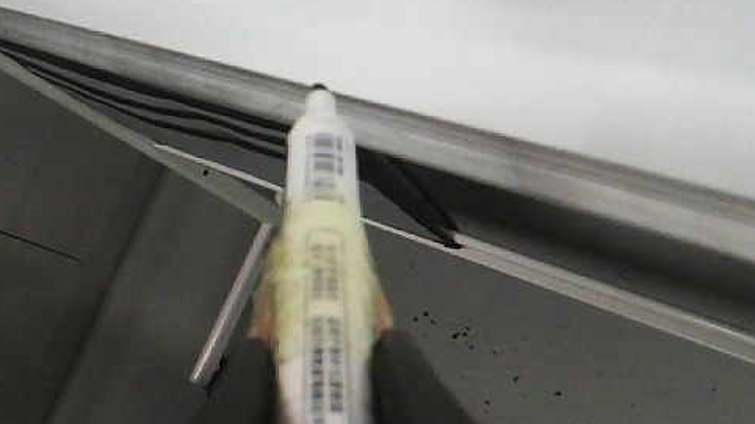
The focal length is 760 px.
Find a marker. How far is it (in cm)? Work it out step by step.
Pixel: (321, 235)
Edge pixels: (251, 331), (382, 331)
Span in pixels = 382 − 251 = 131 px
Real span ≈ 2.0 cm
Distance = focal length × real span / span in pixels = 760 × 2.0 / 131 = 11.6 cm
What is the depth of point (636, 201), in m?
0.234
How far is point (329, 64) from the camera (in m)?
0.286
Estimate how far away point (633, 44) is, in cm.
20.7
